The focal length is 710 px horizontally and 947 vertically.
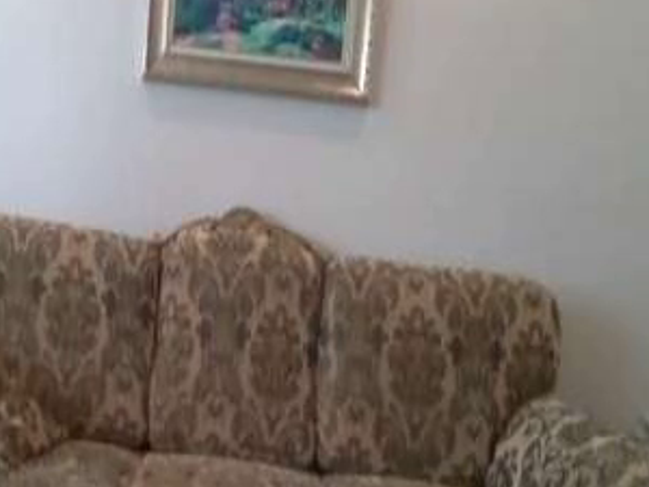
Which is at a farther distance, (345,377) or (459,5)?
(459,5)

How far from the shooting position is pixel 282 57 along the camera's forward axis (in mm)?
2623

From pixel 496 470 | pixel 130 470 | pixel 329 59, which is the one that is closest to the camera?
pixel 130 470

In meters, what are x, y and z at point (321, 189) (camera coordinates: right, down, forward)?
(-0.021, -0.145, 2.644)

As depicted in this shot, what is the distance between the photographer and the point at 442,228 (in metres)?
2.703

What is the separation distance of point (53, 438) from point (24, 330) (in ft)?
1.072

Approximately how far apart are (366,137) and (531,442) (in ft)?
3.226

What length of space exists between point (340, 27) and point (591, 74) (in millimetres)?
898

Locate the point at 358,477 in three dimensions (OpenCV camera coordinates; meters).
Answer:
(0.103, 0.552, 2.234)

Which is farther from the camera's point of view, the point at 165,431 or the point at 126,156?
the point at 126,156

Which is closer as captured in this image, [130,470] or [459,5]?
[130,470]

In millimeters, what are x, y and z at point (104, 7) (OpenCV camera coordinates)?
(-798, -646, 2534)

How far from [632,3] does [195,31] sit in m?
1.538

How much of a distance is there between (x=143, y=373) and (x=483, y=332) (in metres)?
1.100

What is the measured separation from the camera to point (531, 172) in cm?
274.6

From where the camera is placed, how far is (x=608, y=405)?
2752 mm

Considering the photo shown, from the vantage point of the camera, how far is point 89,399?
85.26 inches

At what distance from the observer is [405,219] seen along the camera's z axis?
268.4cm

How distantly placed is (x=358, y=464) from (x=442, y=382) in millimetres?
334

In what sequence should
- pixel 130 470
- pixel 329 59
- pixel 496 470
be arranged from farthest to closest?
1. pixel 329 59
2. pixel 496 470
3. pixel 130 470

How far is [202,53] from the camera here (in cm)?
258.1

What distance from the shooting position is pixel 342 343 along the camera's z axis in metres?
2.333

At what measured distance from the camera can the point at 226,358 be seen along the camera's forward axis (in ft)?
7.458
